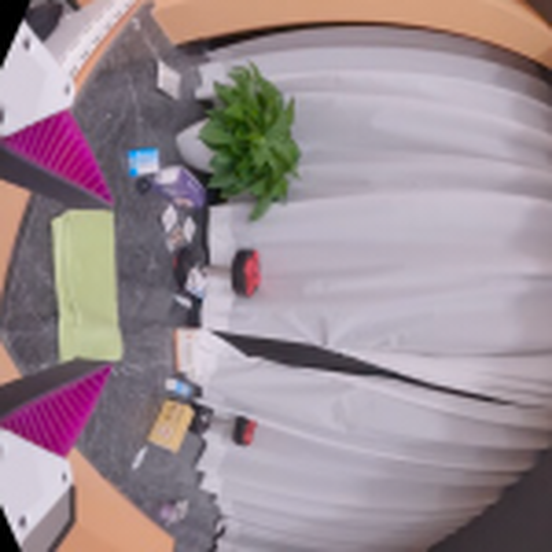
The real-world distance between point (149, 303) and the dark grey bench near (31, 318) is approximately 43.7 centimetres.
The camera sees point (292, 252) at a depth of 107.8 centimetres.
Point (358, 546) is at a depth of 136.2 centimetres.
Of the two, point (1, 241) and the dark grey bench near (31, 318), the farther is the dark grey bench near (31, 318).
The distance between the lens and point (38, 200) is 51.7 centimetres.
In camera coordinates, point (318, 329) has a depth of 101.2 centimetres.
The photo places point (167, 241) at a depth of 102.0 centimetres.
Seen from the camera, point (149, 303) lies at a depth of 94.6 centimetres.
